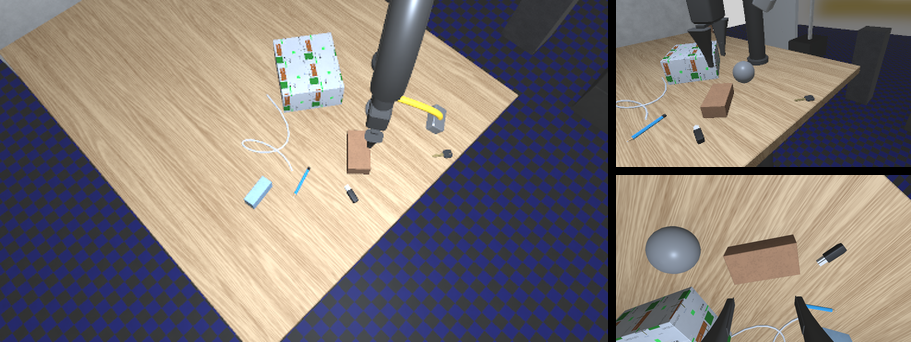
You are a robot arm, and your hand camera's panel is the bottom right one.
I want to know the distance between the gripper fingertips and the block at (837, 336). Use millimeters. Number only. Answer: 314
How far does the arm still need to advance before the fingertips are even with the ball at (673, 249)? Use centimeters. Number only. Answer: 6.8
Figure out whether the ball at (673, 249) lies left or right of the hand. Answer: left
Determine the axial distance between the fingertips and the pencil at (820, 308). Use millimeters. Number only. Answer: 120
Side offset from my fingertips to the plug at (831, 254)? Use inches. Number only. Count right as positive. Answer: 4.6
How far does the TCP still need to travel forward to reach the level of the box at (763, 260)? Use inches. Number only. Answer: 3.7
